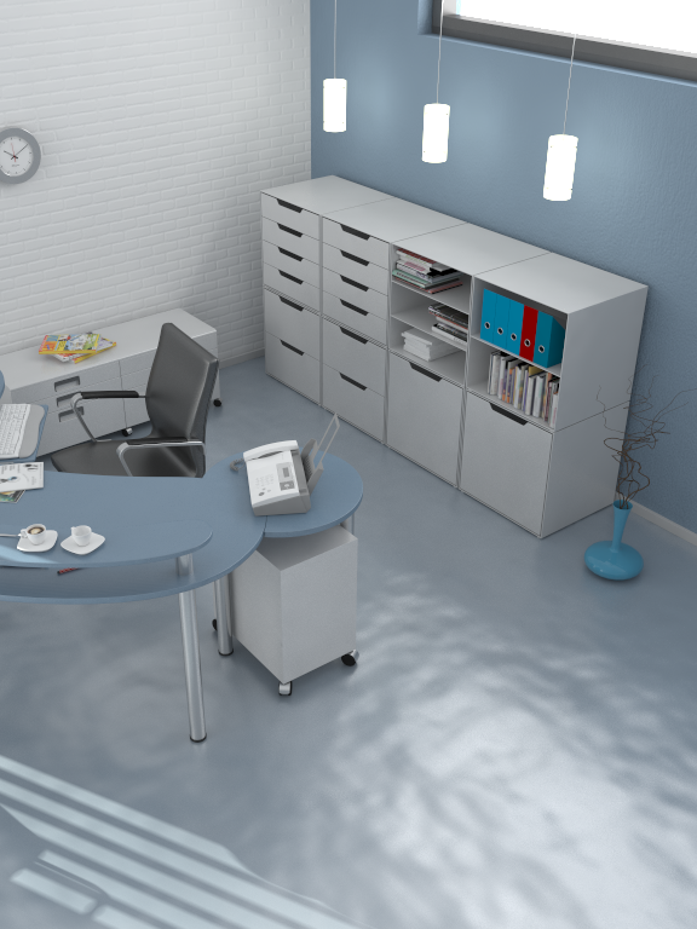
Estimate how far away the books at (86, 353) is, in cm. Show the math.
Edges: (59, 360), (107, 338)
Physical size ≈ 28.5 cm
Apparent size = √((107 - 59)² + (360 - 338)²) = 53 px
Focal length ≈ 1070 px
Distance from the camera = focal length · physical size / apparent size = 1070 · 28.5 / 53 = 575.4 cm
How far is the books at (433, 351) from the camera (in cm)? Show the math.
Edges: (404, 344), (455, 351)
Physical size ≈ 26.5 cm
Apparent size = √((455 - 404)² + (351 - 344)²) = 51 px
Distance from the camera = focal length · physical size / apparent size = 1070 · 26.5 / 51 = 556.0 cm
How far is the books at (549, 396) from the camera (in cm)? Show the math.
Edges: (552, 375), (548, 422)
Physical size ≈ 21.6 cm
Apparent size = √((552 - 548)² + (422 - 375)²) = 47 px
Distance from the camera = focal length · physical size / apparent size = 1070 · 21.6 / 47 = 491.7 cm
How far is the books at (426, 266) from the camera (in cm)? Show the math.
Edges: (397, 253), (455, 273)
Physical size ≈ 30.2 cm
Apparent size = √((455 - 397)² + (273 - 253)²) = 61 px
Distance from the camera = focal length · physical size / apparent size = 1070 · 30.2 / 61 = 529.7 cm
